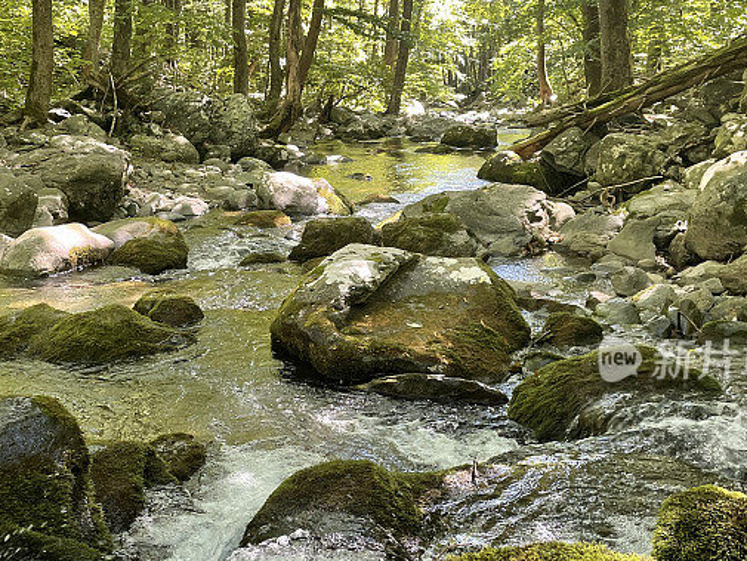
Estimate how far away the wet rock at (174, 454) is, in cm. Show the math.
Edges: (158, 435), (190, 478)
True span ≈ 32.0 cm
Span in pixels = √((190 − 158)² + (478 − 435)²) = 54 px
Focal length ≈ 760 px
Depth = focal length × true span ÷ span in pixels = 760 × 32.0 ÷ 54 = 450.4 cm
